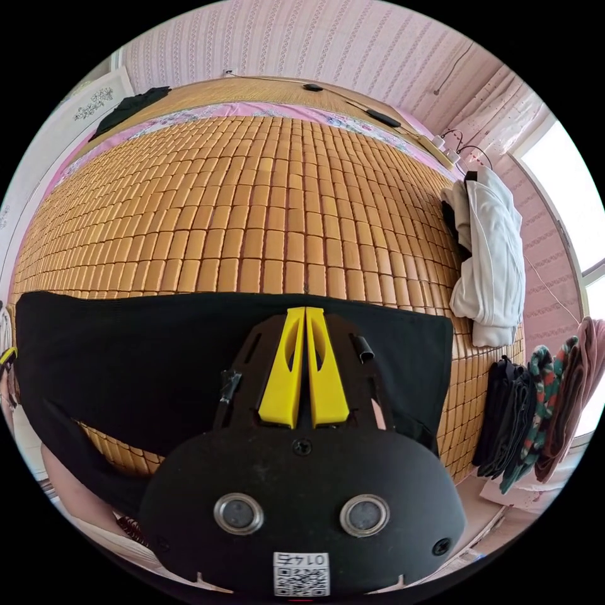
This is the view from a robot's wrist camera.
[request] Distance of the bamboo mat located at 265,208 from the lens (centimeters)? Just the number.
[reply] 19.6
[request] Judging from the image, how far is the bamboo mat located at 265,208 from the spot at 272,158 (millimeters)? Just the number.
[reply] 126
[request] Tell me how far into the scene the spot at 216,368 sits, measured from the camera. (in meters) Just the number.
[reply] 0.141
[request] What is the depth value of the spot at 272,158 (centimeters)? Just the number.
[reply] 22.6
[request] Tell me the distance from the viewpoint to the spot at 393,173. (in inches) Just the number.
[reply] 10.9
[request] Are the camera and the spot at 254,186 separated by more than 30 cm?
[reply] no
